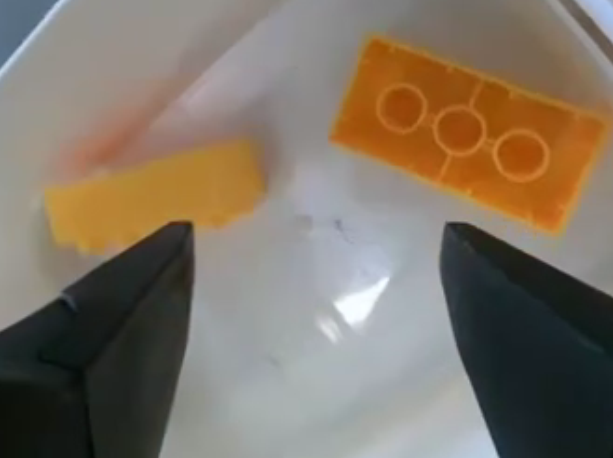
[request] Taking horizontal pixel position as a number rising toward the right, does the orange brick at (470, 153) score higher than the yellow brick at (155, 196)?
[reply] yes
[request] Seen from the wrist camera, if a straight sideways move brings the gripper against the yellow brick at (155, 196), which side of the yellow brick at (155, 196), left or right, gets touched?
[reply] right
